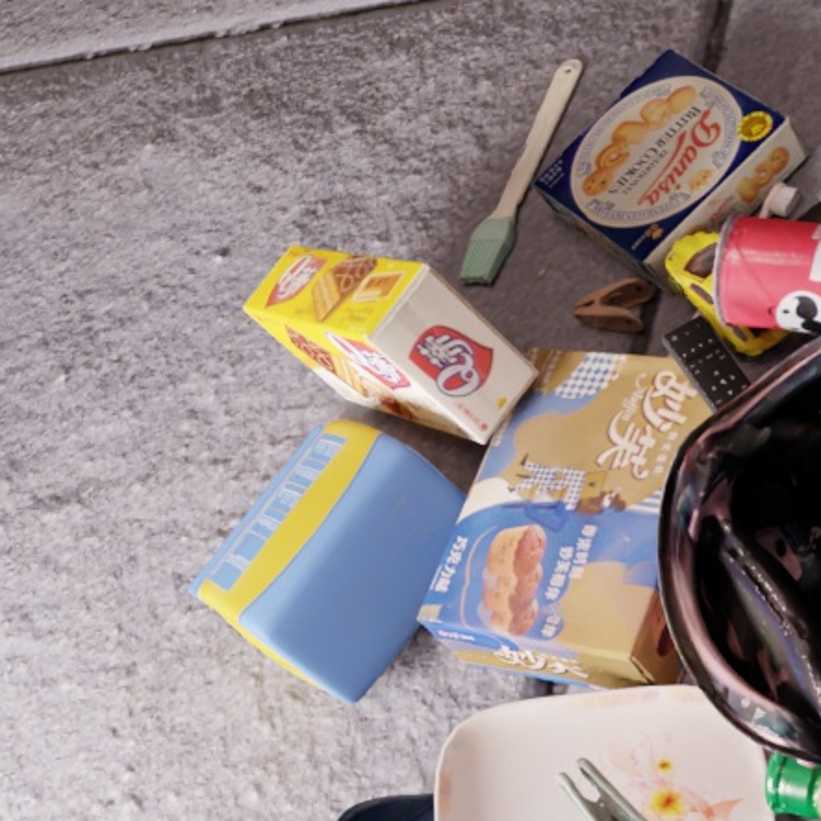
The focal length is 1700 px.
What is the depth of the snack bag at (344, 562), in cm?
113.9
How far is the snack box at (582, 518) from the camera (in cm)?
105.7
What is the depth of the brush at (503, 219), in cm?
129.3
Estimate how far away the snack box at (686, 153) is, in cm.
120.4
